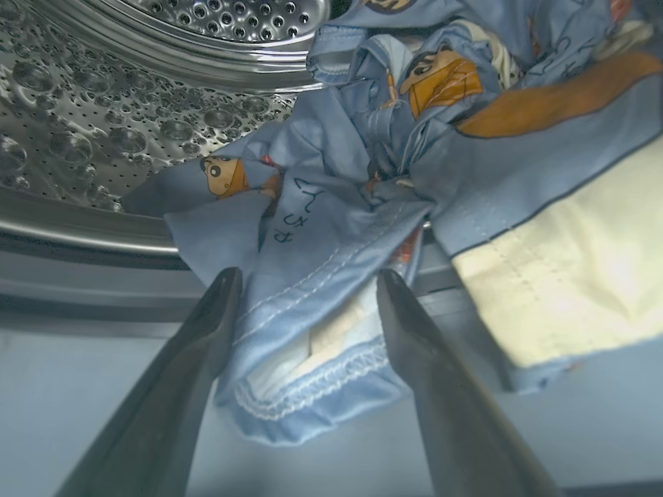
Estimate the distance between the camera and pixel (11,306). I need it in millimetres.
roughly 109 mm

dist pixel (11,306) to pixel (58,280)? I need it in millimetres.
roughly 16 mm

What is the distance between the camera and pixel (10,372)? I need it in millimetres.
roughly 102 mm

What depth would a depth sensor at the camera report for pixel (43,385)? I need it in millimetres.
roughly 106 mm

what is distance of pixel (41,248) to the camera
I need it in millimetres.
roughly 122 mm

